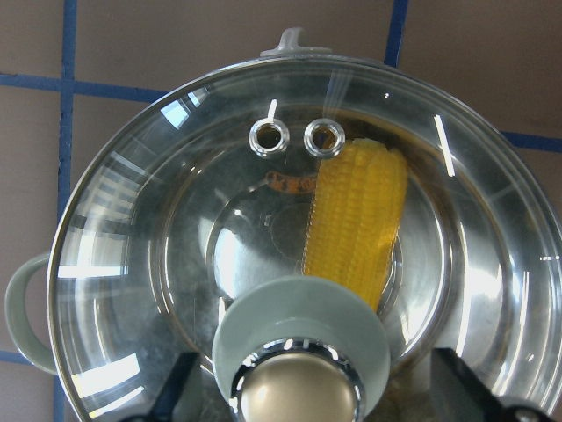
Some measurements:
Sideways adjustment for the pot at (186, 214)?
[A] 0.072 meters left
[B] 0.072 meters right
[A]

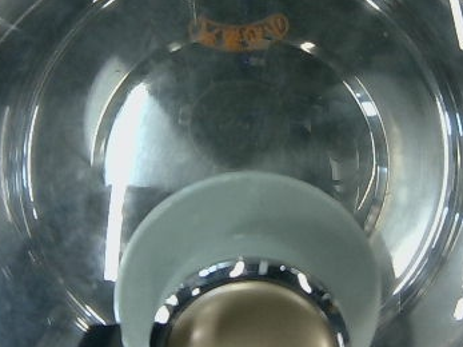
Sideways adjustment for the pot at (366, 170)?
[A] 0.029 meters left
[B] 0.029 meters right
[B]

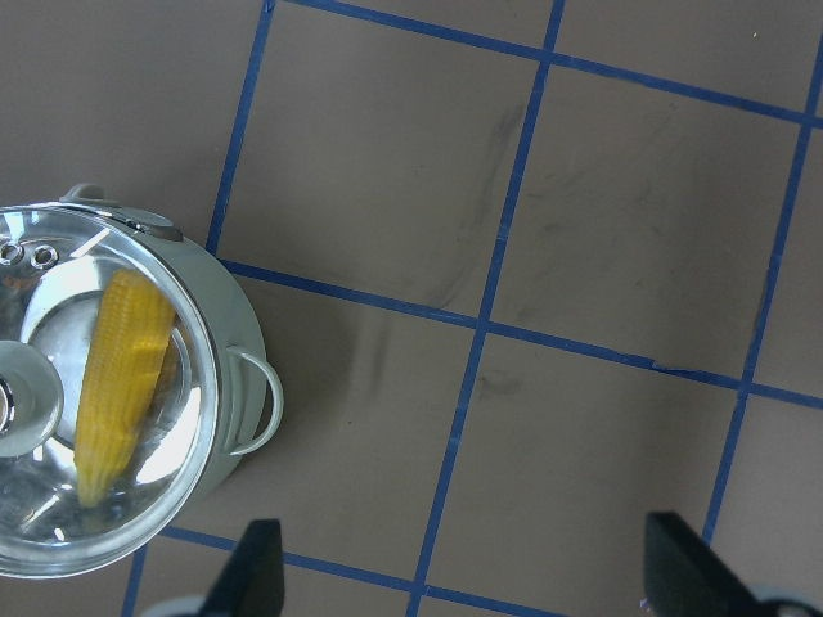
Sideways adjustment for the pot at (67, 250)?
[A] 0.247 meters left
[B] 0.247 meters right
[A]

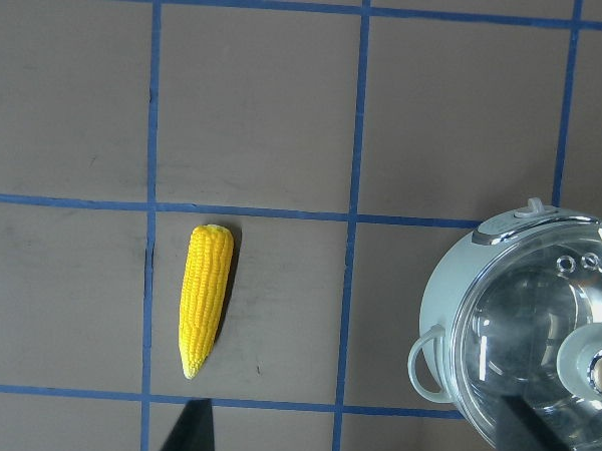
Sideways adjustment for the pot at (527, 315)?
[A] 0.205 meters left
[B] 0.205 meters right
[B]

